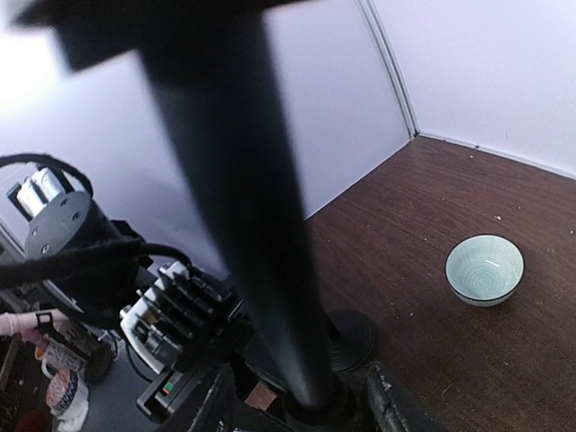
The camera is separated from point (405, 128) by 833mm.
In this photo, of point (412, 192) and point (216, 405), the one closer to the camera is point (216, 405).
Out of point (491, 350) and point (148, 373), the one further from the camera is point (148, 373).
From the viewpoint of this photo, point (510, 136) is 537mm away.
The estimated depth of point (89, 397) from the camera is 538mm.
